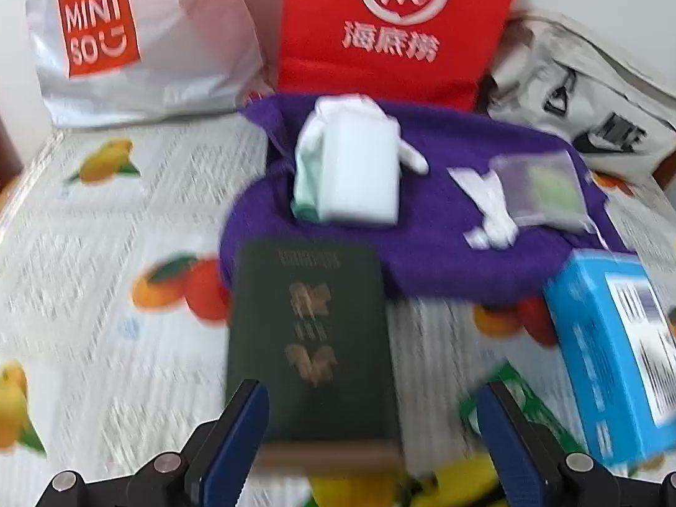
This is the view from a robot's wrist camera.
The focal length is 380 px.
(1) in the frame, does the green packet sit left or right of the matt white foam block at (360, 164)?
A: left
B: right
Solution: B
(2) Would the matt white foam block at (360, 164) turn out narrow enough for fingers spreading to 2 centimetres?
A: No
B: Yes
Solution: A
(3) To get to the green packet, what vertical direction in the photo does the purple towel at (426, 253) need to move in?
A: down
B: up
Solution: A
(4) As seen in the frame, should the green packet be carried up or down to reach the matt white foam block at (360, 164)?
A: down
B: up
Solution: B
